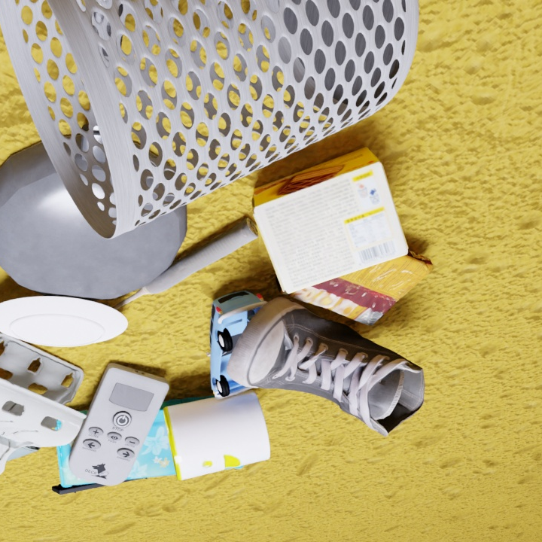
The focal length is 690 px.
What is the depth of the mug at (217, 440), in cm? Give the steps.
Edge pixels: (169, 443), (266, 422)
Physical size across the view ≈ 11.1 cm
Size in pixels = √((266 - 169)² + (443 - 422)²) = 99 px
Distance from the camera = focal length × physical size / size in pixels = 690 × 11.1 / 99 = 77.4 cm
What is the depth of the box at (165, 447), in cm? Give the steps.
Edge pixels: (59, 468), (266, 423)
Physical size across the view ≈ 26.6 cm
Size in pixels = √((266 - 59)² + (468 - 423)²) = 212 px
Distance from the camera = focal length × physical size / size in pixels = 690 × 26.6 / 212 = 86.6 cm
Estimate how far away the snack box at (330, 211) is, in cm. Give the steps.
Edge pixels: (260, 236), (391, 191)
Physical size across the view ≈ 11.5 cm
Size in pixels = √((391 - 260)² + (236 - 191)²) = 139 px
Distance from the camera = focal length × physical size / size in pixels = 690 × 11.5 / 139 = 57.1 cm
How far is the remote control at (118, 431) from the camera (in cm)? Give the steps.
Edge pixels: (140, 372), (89, 482)
Physical size across the view ≈ 14.0 cm
Size in pixels = √((140 - 89)² + (482 - 372)²) = 121 px
Distance from the camera = focal length × physical size / size in pixels = 690 × 14.0 / 121 = 79.8 cm
